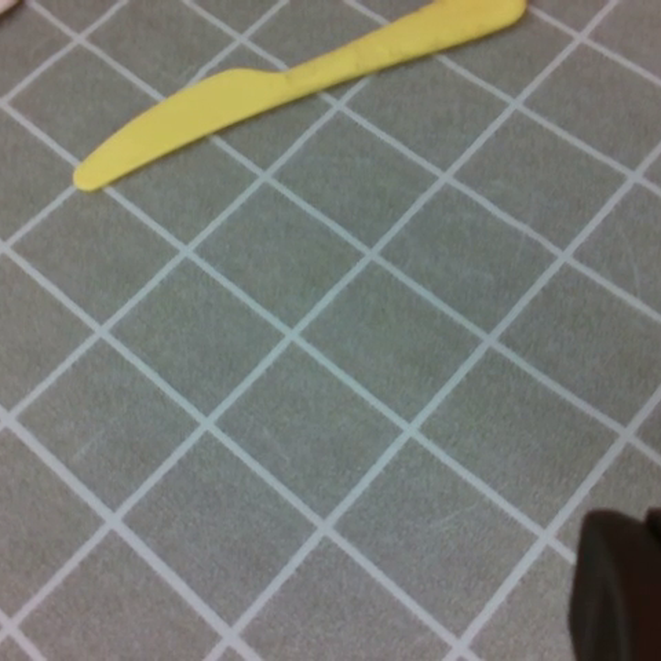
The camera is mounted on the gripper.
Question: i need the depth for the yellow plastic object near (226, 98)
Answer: About 30.3 cm

